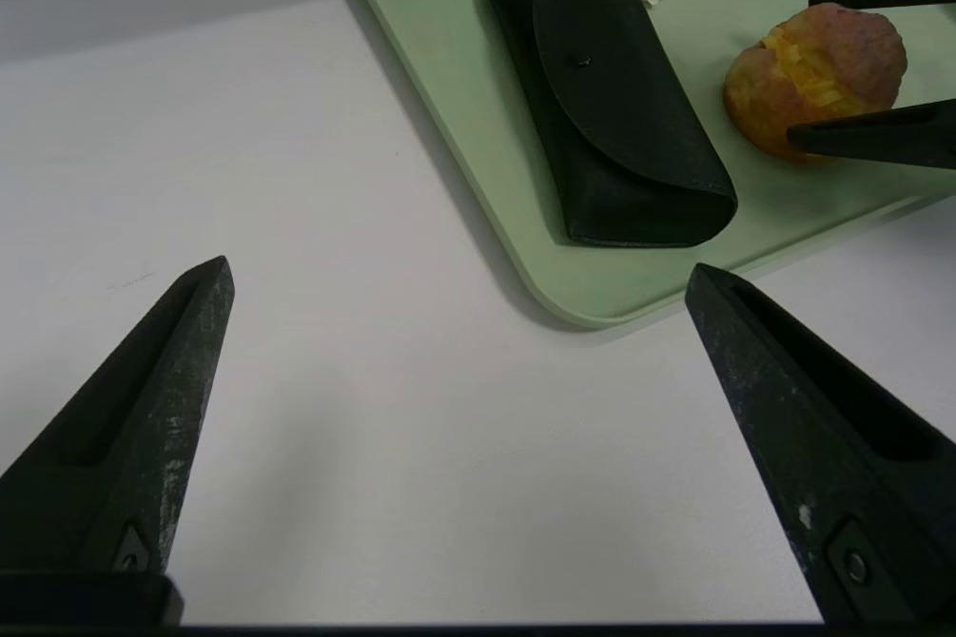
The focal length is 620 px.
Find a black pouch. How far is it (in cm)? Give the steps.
Pixel: (636, 167)
Edge pixels: (538, 133), (677, 79)
Apparent span = √((677 - 538)² + (133 - 79)²) = 149 px
Actual span ≈ 6.7 cm
Distance from the camera = focal length · actual span / apparent span = 620 · 6.7 / 149 = 27.9 cm
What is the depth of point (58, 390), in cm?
22.2
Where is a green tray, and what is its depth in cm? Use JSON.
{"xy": [598, 283], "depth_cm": 27.2}
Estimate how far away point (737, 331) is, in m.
0.104
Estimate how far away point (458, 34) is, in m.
0.324
